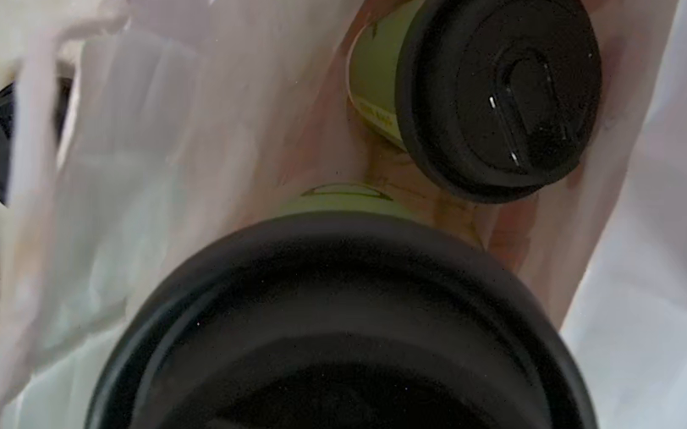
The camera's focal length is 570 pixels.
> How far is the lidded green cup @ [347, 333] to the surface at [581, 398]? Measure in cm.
Approx. 4.0cm.
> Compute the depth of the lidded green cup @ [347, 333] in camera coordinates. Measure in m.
Approx. 0.078m.
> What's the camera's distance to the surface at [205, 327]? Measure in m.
Approx. 0.088m.
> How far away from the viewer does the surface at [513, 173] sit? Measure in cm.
Approx. 21.7cm.
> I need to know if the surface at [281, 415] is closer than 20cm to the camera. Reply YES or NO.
YES.
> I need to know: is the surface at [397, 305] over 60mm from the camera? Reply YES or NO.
YES.
